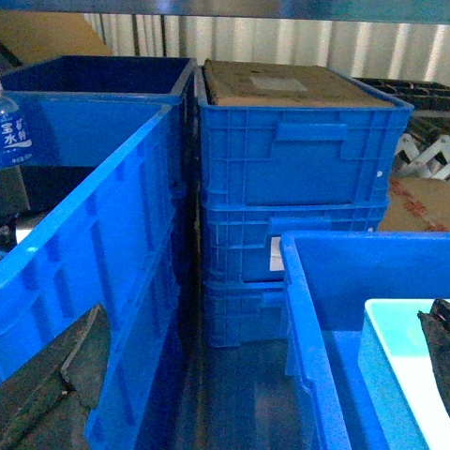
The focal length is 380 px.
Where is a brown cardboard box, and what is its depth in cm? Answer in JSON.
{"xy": [236, 83], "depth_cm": 69.2}
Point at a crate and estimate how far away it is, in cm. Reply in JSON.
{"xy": [267, 155], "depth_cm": 58.0}
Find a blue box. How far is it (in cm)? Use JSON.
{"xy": [240, 236], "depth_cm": 64.3}
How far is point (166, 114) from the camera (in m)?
0.493
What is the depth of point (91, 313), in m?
0.091
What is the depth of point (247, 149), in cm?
57.2
